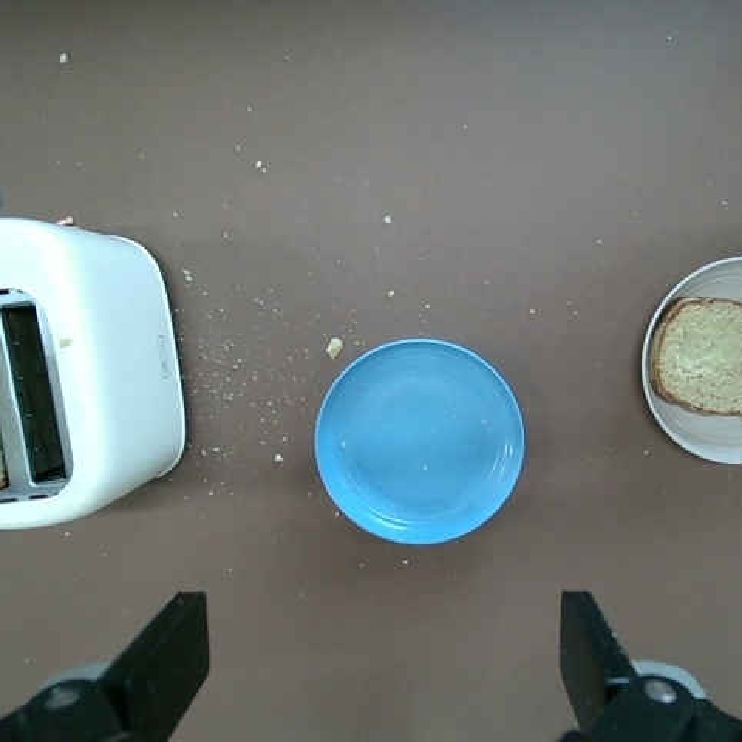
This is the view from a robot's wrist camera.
the blue plate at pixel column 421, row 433 left/right from fingers - right by 0.7 cm
the white toaster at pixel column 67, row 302 left/right from fingers - left by 23.8 cm
the white toaster ahead of fingertips along the gripper's axis - 25.7 cm
Aim at the white toaster image vertical direction - up
